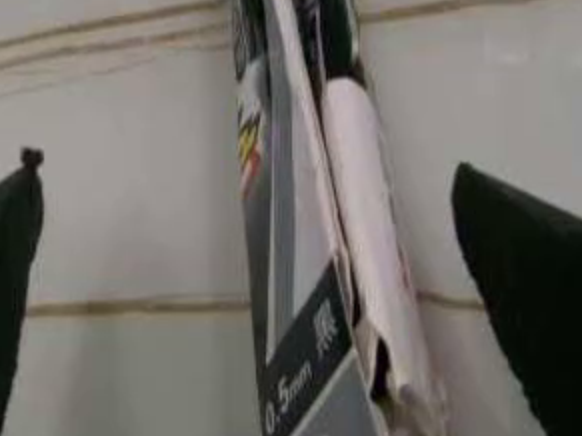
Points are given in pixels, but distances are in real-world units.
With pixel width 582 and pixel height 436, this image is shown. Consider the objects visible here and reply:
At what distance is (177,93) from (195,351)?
0.212 ft

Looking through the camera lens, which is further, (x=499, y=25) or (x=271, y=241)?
(x=499, y=25)

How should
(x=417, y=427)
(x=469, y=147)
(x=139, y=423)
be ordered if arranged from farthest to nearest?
(x=469, y=147) > (x=139, y=423) > (x=417, y=427)

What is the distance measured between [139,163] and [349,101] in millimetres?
57

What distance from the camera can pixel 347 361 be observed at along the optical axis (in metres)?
0.091

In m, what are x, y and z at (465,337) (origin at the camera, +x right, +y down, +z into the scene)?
(0.032, 0.017, 0.129)

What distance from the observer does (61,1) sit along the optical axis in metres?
0.199

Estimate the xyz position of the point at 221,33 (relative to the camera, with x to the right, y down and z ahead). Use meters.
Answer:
(-0.020, -0.040, 0.186)

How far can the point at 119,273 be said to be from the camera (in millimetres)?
137

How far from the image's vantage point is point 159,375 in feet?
0.403

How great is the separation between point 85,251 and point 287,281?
5.7 cm

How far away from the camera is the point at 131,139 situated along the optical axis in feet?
0.528

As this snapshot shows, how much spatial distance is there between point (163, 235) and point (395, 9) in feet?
0.292

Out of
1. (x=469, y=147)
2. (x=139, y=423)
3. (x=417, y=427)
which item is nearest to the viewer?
(x=417, y=427)

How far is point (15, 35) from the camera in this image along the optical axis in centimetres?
18.9

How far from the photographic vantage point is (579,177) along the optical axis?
0.501 ft

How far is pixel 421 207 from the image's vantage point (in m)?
0.148

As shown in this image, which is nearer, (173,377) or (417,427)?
(417,427)

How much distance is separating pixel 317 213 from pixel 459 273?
0.043 meters

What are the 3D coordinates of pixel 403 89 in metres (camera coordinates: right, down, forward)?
(0.028, -0.025, 0.171)

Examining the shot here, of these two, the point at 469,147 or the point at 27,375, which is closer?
the point at 27,375

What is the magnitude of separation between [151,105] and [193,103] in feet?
0.037

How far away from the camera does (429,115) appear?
16.5cm
